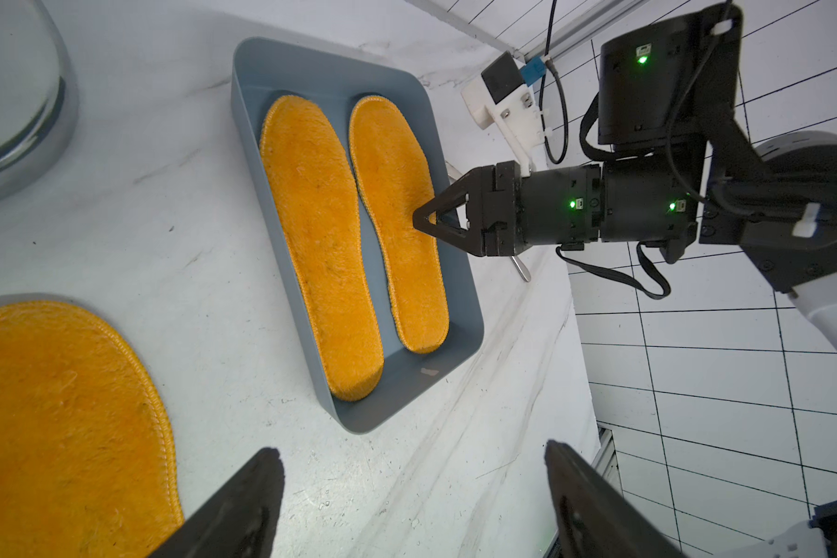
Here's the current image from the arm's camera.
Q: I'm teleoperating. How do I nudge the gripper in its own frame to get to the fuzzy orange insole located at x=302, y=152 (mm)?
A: 78 millimetres left / 61 millimetres up / 198 millimetres forward
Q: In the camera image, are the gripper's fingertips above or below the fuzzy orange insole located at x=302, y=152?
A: below
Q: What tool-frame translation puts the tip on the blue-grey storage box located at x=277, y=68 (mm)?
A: 92 millimetres left / 114 millimetres up / 210 millimetres forward
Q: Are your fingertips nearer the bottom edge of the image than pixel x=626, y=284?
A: yes
